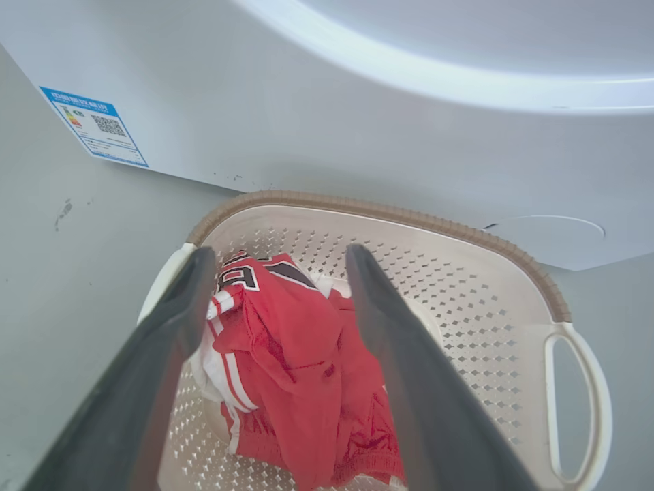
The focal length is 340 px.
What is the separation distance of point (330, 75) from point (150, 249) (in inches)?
11.50

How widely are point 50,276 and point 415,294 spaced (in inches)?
16.38

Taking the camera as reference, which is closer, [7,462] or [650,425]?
[7,462]

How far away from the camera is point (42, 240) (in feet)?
1.180

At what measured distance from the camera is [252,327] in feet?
0.842

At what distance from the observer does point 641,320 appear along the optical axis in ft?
1.560

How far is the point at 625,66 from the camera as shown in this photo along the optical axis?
19.7 cm

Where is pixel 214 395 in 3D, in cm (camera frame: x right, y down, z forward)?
(-10.9, 14.6, 32.0)

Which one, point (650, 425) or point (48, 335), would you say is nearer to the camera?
point (48, 335)

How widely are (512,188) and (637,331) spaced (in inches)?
13.47

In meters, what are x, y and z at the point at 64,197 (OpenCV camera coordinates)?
(-0.327, -0.060, 0.379)

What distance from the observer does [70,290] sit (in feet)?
1.146

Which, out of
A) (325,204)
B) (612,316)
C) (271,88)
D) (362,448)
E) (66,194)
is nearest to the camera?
(271,88)

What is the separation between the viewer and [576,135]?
0.228m

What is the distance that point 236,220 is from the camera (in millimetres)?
267

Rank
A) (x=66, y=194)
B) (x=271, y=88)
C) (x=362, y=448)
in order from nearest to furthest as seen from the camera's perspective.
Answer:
(x=271, y=88) → (x=362, y=448) → (x=66, y=194)

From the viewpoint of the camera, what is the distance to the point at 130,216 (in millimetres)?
386

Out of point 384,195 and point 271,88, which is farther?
point 384,195

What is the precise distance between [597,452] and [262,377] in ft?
0.766

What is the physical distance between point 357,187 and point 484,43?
16.2 centimetres

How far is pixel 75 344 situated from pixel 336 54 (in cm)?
38.1

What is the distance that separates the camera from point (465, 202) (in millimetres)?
330

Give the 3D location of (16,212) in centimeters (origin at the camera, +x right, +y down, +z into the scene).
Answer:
(-38.1, -4.0, 36.4)
